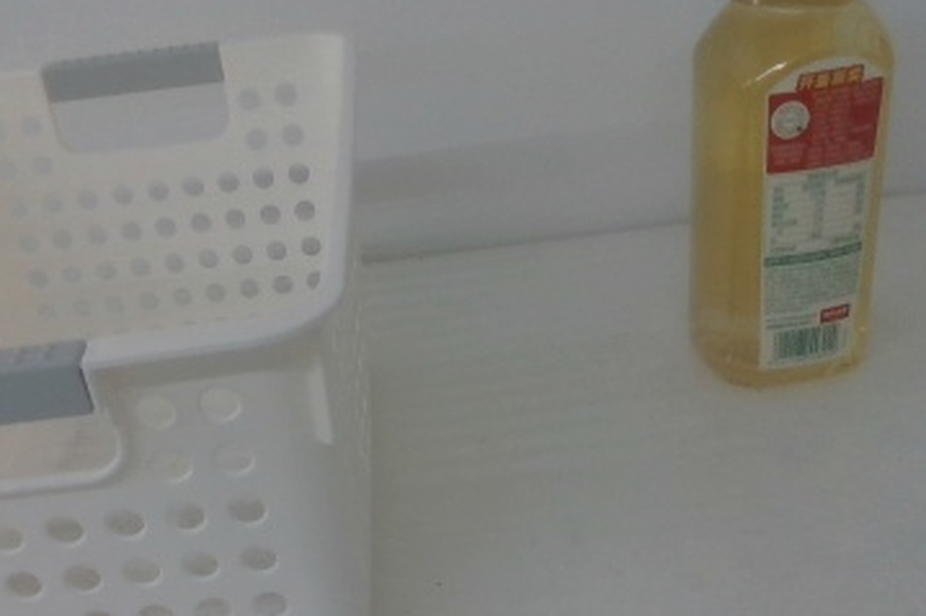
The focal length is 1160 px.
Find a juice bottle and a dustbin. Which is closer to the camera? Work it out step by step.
Juice bottle: at (795, 199), depth ≈ 40.8 cm
Dustbin: at (176, 467), depth ≈ 26.3 cm
Comparison: 26.3 < 40.8
Closer: dustbin
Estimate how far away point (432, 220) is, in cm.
63.1
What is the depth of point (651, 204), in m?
0.63
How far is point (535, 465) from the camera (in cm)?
44.8
